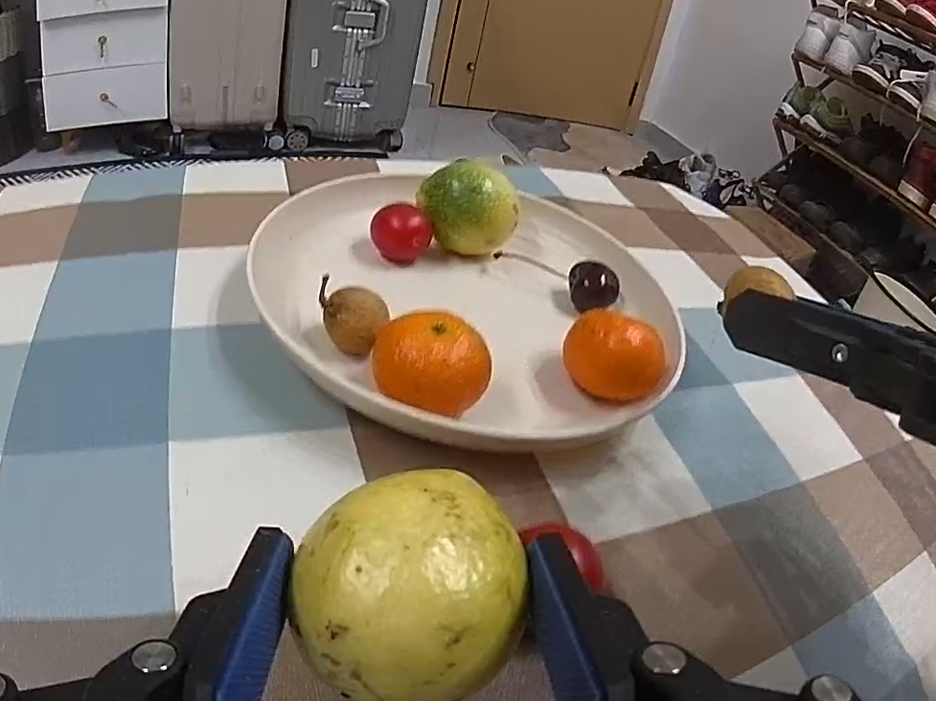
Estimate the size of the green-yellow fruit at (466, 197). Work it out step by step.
True size ~ 5.8 cm
Edges: (449, 164), (495, 252)
Size in pixels = sqrt((495 - 449)**2 + (252 - 164)**2) = 99 px
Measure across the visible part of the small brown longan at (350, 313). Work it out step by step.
True size ~ 2.9 cm
Edges: (338, 349), (359, 287)
Size in pixels = sqrt((359 - 338)**2 + (349 - 287)**2) = 65 px
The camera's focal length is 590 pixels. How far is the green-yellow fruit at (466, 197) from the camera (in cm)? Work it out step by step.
Depth = focal length * true size / size in pixels = 590 * 5.8 / 99 = 34.6 cm
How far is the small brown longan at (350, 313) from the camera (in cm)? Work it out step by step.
Depth = focal length * true size / size in pixels = 590 * 2.9 / 65 = 26.3 cm
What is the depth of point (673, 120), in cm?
264.7
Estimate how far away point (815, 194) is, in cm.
150.5
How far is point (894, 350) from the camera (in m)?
0.120
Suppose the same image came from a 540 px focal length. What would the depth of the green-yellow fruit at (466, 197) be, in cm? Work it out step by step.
Depth = focal length * true size / size in pixels = 540 * 5.8 / 99 = 31.6 cm
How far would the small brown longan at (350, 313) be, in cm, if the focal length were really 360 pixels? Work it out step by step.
Depth = focal length * true size / size in pixels = 360 * 2.9 / 65 = 16.1 cm
